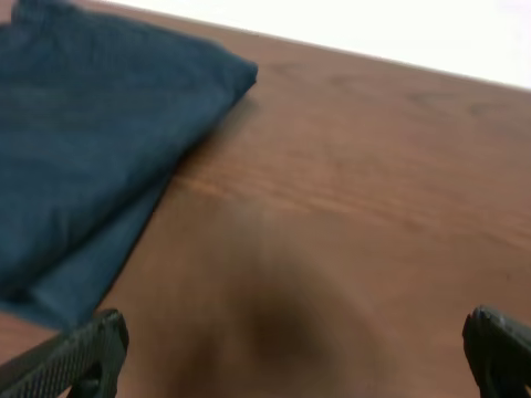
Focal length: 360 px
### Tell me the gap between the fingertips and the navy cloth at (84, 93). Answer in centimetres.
Roughly 28.7 cm

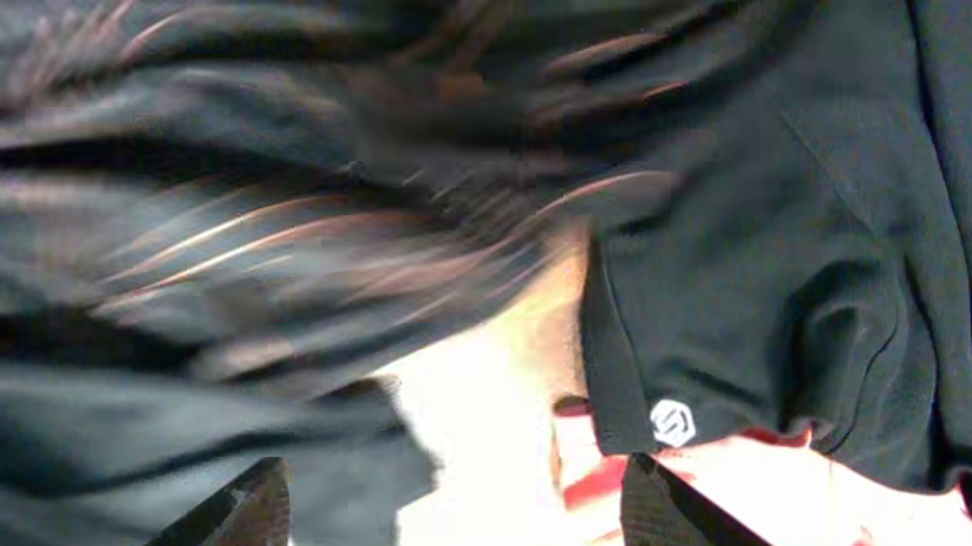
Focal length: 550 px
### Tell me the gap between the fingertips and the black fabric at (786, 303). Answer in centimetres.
Roughly 15.8 cm

